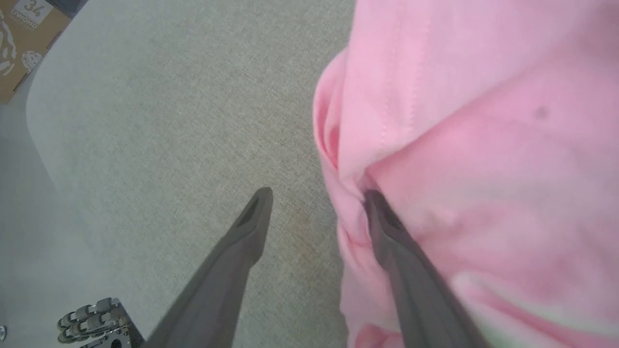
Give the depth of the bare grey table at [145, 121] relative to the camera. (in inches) 7.6 in
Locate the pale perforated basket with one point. This image doesn't seem to have a pale perforated basket in it.
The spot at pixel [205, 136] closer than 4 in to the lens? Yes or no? no
